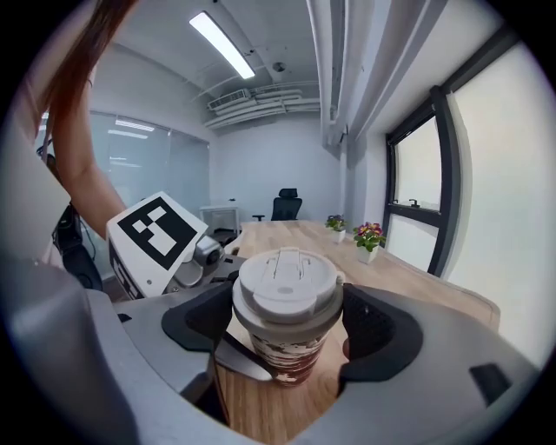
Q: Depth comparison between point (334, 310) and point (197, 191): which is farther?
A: point (197, 191)
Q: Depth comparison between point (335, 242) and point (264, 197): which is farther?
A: point (264, 197)
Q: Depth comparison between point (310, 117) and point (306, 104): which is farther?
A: point (310, 117)
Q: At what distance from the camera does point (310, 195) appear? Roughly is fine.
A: 2.6 m
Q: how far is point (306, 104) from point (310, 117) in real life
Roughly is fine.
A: 0.4 m
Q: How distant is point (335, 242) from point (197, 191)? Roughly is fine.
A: 3.3 m
